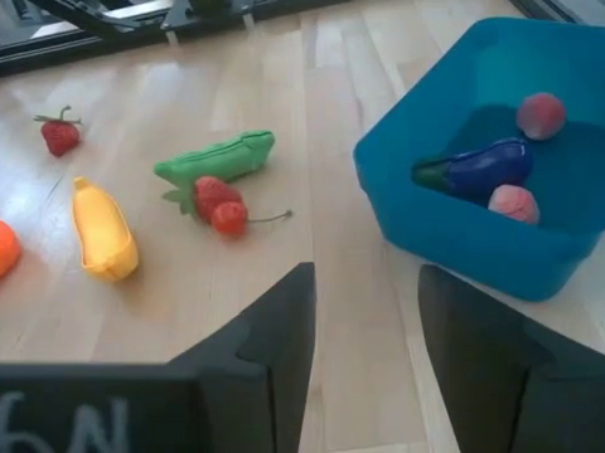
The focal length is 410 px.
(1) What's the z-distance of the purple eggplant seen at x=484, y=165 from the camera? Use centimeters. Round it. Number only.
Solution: 25
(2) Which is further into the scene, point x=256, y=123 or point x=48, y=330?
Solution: point x=256, y=123
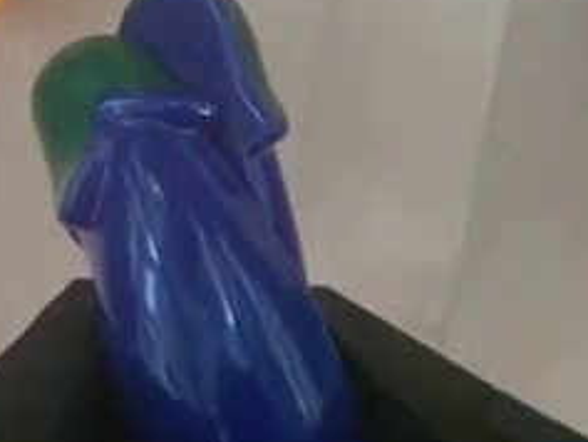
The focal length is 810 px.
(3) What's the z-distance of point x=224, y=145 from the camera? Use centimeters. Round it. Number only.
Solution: 10
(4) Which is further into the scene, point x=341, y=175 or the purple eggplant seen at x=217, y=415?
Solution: point x=341, y=175
